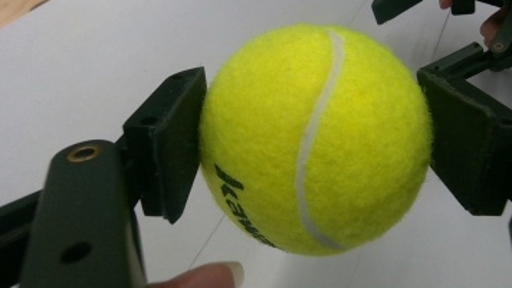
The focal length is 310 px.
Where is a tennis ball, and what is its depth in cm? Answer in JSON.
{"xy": [317, 134], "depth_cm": 7.1}
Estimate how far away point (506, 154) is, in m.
0.076
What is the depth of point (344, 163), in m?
0.072
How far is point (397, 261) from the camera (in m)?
0.204
